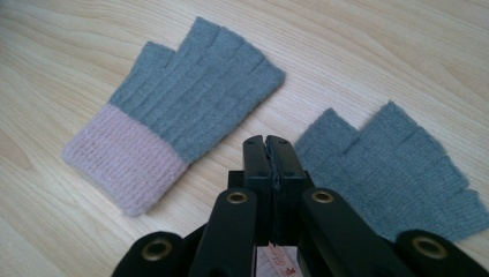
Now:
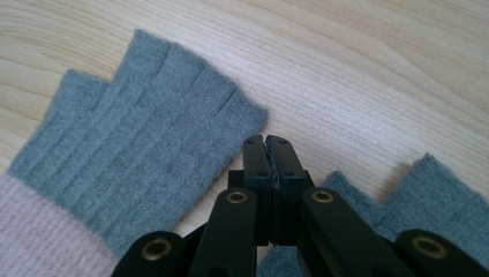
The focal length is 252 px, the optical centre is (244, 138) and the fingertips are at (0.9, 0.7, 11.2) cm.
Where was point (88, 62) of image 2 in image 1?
[159, 39]
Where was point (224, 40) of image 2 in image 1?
[256, 28]
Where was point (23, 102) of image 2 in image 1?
[114, 62]
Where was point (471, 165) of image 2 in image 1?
[419, 112]
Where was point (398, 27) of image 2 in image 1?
[377, 24]
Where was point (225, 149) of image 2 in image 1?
[256, 95]
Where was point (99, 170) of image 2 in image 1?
[170, 103]
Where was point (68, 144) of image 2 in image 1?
[148, 88]
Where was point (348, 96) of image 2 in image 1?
[341, 67]
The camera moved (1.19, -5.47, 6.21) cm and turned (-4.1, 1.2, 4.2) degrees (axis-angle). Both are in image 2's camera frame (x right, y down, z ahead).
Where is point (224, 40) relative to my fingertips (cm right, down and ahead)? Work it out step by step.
Match in image 1: (256, 28)
Lens distortion: small
With the camera's turn undone = (256, 28) rotated by (4.1, -1.2, -4.2) degrees = (242, 5)
Disparity in y = 5 − 40 = -35 px
Pixels from centre = 5 − 138 = -133 px
Depth = (focal length × move down − pixels from centre × move ahead) ÷ disparity = (252 × (-5.47) − (-133) × 6.21) ÷ (-35) = (-1378.44 − (-825.93)) ÷ (-35) = -552.51 ÷ (-35) = 15.8 cm
Right of the camera = (x − centre x) × depth ÷ focal length = (224 − 244) × 15.8 ÷ 252 = -1.3 cm
Down from the camera = (y − centre y) × depth ÷ focal length = (40 − 138) × 15.8 ÷ 252 = -6.1 cm
Offset = (right, down, depth) − fingertips = (-1.3, -6.1, 15.8) − (0.9, 0.7, 11.2) = (-2.2, -6.8, 4.6) cm
If I closed now, would that point be between the fingertips? no
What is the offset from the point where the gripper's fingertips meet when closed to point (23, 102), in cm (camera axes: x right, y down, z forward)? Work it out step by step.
Match in image 1: (114, 62)
Lens distortion: small
With the camera's turn undone = (114, 62) rotated by (4.1, -1.2, -4.2) degrees = (98, 51)
Disparity in x = 98 − 23 = 75 px
Pixels from centre = 98 − 244 = -146 px
Depth = (focal length × move right − pixels from centre × move ahead) ÷ disparity = (252 × 1.19 − (-146) × 6.21) ÷ 75 = (299.88 − (-906.66)) ÷ 75 = 1206.54 ÷ 75 = 16.1 cm
Right of the camera ≈ -14.3 cm
Down from the camera ≈ -2.3 cm
Offset = (right, down, depth) − fingertips = (-14.3, -2.3, 16.1) − (0.9, 0.7, 11.2) = (-15.2, -3.0, 4.9) cm
If I closed now, would that point be between the fingertips? no
